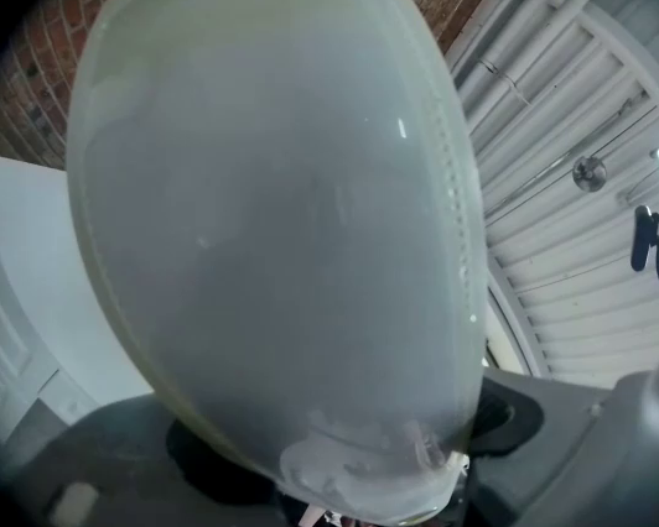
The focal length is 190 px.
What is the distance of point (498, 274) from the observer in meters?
1.278

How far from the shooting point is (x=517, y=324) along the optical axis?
1.148 meters

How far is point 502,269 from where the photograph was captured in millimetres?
1307

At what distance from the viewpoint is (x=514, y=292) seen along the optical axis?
1.242 metres

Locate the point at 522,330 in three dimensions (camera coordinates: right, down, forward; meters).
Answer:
(1.751, 0.630, 1.121)

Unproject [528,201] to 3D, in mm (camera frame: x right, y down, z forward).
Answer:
(1463, -495, 898)

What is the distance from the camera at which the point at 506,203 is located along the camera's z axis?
107.6 cm

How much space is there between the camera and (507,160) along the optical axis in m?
0.924

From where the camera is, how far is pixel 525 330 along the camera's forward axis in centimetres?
112.5

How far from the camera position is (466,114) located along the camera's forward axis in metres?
0.792

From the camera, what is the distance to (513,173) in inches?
36.26

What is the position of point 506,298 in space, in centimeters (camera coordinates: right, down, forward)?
(155.0, 31.3, 120.5)
